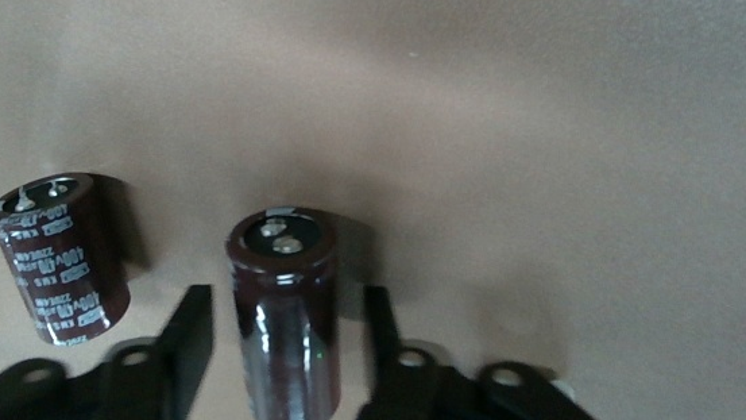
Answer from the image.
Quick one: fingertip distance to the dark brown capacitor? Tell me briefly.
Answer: Something like 0.035 meters.
